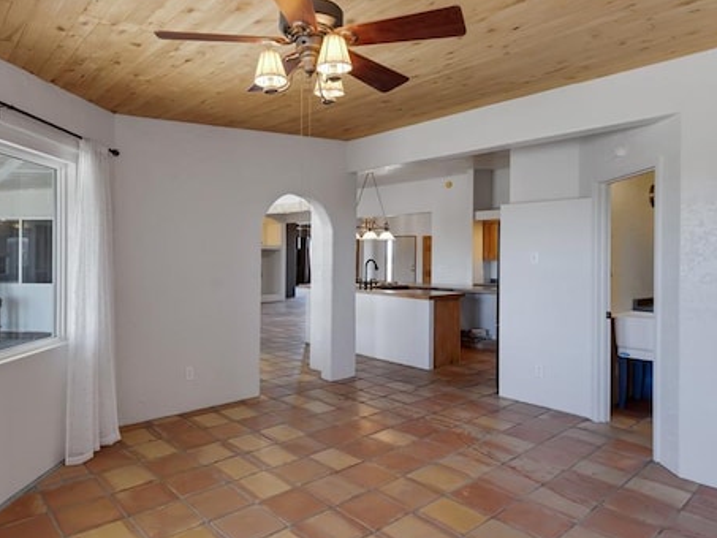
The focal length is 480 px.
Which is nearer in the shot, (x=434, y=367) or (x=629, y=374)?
(x=629, y=374)

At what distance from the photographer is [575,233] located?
4.63m

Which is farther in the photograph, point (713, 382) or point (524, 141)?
point (524, 141)

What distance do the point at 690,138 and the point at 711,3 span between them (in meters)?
1.02

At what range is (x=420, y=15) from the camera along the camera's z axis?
1785 mm

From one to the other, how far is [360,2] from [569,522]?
3.00 metres

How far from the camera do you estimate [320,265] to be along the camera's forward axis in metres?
5.62

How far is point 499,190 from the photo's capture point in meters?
8.25

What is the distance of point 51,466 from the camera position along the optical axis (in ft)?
10.5

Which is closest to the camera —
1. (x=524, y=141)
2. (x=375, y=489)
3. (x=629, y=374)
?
(x=375, y=489)

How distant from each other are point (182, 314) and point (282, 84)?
115 inches

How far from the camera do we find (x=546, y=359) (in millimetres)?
4897

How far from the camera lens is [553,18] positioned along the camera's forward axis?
2600mm

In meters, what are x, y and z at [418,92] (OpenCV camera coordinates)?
(0.45, -1.37, 3.76)

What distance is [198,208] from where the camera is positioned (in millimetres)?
4443

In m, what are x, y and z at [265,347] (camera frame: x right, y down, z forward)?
(-1.50, 1.23, 7.50)

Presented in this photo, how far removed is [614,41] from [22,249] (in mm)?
4051

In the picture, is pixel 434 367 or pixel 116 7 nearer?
pixel 116 7

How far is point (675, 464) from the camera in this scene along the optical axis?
3.56 metres

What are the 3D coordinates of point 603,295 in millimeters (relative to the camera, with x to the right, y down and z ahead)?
(2152, 227, 4510)

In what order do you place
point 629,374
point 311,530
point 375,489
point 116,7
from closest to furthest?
point 116,7 → point 311,530 → point 375,489 → point 629,374

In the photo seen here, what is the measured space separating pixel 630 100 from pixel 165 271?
12.8 ft

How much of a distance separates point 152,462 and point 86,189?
2.06 meters
